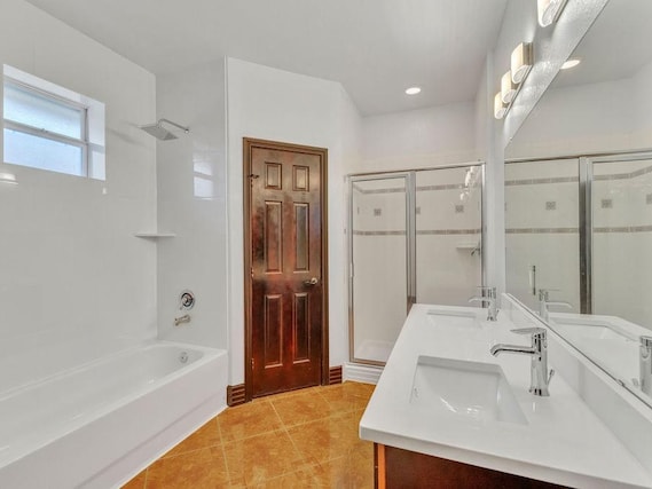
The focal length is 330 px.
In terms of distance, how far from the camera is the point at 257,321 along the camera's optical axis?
260 cm

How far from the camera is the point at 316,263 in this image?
281 centimetres

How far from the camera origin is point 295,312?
2739 mm

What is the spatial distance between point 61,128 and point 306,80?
1860mm

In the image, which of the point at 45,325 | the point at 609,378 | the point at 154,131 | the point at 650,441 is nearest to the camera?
the point at 650,441

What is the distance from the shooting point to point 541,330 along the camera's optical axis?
1.04 m

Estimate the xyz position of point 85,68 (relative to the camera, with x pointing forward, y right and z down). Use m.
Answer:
(2.22, -1.69, -1.24)

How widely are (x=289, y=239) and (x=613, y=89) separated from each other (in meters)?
2.15

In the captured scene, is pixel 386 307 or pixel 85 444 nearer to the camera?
pixel 85 444

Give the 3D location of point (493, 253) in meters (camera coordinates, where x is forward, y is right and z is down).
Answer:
(2.56, 1.27, 0.07)

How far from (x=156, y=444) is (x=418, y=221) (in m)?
2.59

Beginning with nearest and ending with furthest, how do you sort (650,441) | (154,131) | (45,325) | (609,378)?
1. (650,441)
2. (609,378)
3. (45,325)
4. (154,131)

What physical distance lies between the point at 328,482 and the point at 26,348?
1914mm

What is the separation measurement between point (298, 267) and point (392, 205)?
3.67 ft

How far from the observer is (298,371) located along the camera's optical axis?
8.98ft

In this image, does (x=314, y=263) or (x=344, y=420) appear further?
(x=314, y=263)

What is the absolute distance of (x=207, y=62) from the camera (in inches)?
101

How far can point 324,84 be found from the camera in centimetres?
286

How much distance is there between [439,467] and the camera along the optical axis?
0.80 m

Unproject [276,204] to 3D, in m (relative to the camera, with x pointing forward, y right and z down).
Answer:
(2.67, -0.41, -0.33)

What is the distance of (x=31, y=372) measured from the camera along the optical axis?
6.25 ft

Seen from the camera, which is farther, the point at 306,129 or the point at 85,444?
the point at 306,129

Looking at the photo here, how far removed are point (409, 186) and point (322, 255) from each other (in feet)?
3.38
